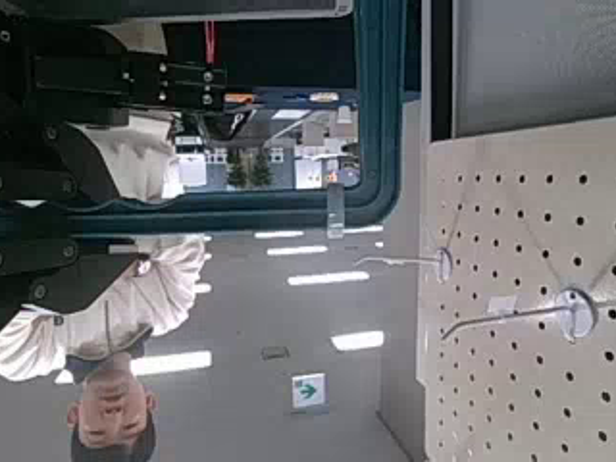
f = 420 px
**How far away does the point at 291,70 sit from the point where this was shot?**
roughly 154.1cm

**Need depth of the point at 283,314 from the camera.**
roughly 368.4cm

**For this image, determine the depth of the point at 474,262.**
roughly 41.0cm

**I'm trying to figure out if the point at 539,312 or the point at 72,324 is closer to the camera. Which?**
the point at 539,312

